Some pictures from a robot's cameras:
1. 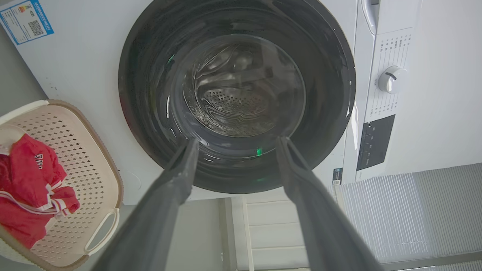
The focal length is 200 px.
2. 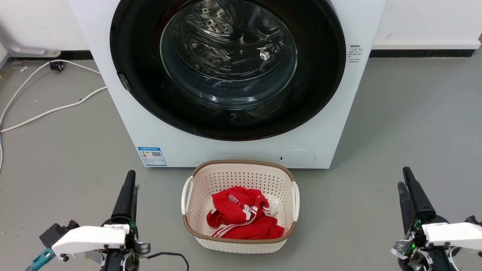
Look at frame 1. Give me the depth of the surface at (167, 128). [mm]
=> 478
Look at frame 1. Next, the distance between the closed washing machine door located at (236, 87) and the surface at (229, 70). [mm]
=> 45
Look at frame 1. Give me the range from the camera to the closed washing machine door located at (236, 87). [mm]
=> 485
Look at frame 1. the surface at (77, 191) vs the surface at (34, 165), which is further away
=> surface at (77, 191)
